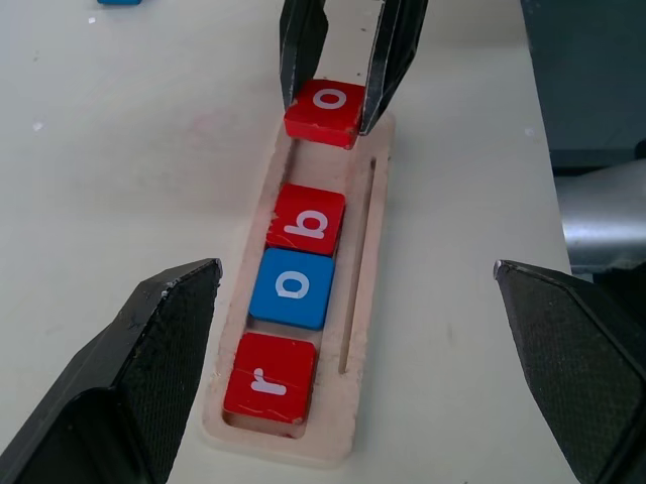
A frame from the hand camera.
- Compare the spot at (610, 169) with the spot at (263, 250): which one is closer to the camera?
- The spot at (263, 250)
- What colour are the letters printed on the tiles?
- The letters are white.
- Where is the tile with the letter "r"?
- It is in the wooden tray, at the end nearest the bottom of the picture.
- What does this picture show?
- Robot gripper fingers hold a lettered tile above a light wooden tray that has more lettered tiles in it, on a pale tabletop.
